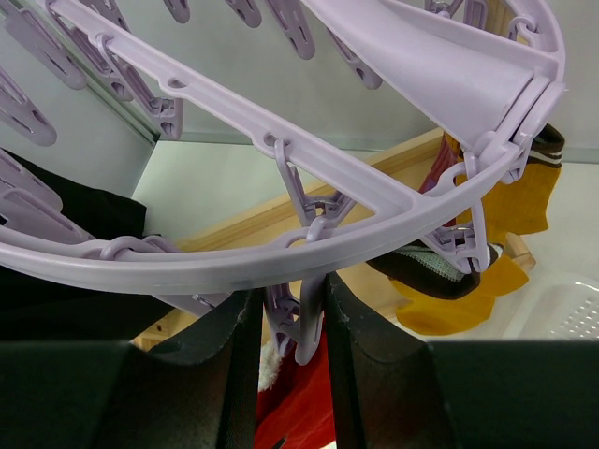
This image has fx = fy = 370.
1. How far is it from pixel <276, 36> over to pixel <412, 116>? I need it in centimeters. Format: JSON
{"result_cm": 23.9}
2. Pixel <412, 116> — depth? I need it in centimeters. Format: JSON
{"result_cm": 57.2}
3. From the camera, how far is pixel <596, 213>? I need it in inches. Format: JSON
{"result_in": 18.9}
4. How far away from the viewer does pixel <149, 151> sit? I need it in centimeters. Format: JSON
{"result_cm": 84.9}
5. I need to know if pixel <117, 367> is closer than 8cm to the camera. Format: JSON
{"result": true}
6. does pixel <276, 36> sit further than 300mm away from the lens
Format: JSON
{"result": true}
